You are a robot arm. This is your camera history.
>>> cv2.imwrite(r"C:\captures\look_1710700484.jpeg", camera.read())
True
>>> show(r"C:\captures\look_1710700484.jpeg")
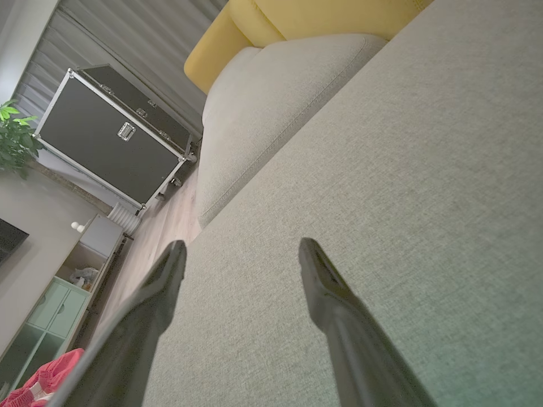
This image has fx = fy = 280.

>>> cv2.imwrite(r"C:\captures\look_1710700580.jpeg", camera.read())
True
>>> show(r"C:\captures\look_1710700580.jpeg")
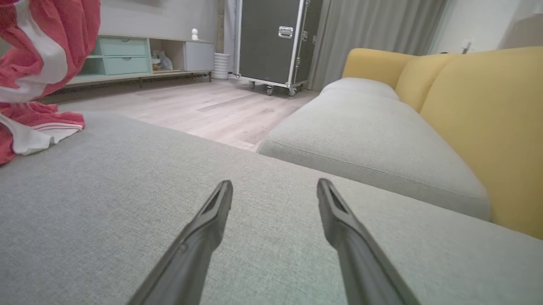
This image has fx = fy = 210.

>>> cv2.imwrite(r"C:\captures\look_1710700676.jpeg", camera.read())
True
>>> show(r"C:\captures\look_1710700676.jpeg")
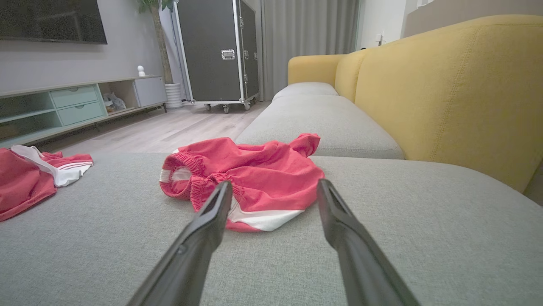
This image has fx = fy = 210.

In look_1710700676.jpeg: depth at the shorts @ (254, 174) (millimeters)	295
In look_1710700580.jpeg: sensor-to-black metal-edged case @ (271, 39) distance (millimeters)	2322
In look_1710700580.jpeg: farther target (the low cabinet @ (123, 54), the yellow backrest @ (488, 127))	low cabinet
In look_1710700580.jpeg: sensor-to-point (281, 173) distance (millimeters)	309
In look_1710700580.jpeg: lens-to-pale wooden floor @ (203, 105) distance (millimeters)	1914
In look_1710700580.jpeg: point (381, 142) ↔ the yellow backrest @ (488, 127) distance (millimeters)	340
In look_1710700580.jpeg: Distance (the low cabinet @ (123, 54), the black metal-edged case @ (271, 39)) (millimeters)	1481
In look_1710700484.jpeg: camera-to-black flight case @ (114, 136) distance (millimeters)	2430
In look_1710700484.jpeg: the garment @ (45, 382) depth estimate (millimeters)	396
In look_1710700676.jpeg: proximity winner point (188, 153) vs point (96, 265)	point (96, 265)
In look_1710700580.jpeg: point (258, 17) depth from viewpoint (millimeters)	2268
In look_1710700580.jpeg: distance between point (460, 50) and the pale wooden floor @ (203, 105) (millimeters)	2265
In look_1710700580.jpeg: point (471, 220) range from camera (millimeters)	284
